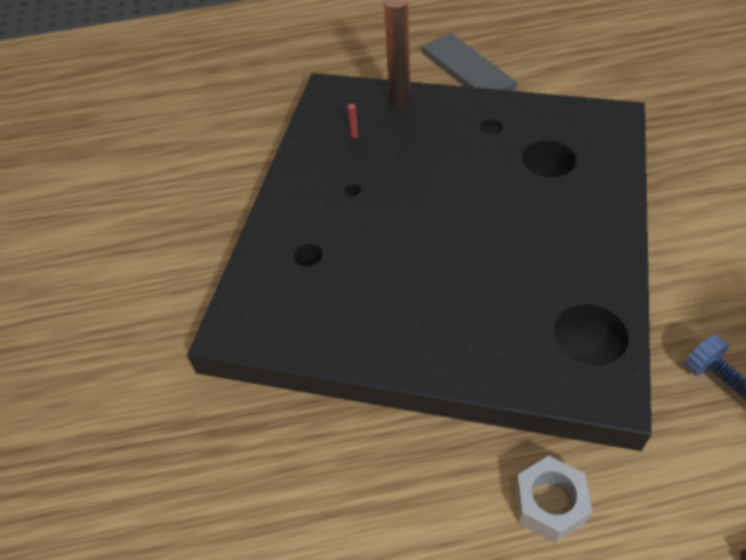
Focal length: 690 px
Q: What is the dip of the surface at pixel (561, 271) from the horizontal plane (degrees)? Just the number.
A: 0
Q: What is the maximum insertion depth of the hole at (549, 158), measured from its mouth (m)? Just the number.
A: 0.014
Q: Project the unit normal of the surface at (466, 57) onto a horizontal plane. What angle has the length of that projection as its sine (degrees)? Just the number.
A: 0
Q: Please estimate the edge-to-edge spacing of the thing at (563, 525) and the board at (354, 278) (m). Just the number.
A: 0.015
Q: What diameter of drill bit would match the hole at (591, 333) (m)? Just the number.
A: 0.032
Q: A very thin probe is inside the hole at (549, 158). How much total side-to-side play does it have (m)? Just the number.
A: 0.029
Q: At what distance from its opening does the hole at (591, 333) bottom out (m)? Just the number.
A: 0.012
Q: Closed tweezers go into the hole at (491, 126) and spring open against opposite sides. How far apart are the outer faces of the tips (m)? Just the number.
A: 0.013
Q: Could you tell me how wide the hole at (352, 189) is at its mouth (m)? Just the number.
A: 0.009
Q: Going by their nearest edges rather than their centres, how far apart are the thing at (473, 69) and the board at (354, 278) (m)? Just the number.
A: 0.006
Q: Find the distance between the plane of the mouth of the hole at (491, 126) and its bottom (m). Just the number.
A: 0.004
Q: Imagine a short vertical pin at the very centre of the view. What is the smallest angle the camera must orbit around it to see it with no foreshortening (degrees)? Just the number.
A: 53
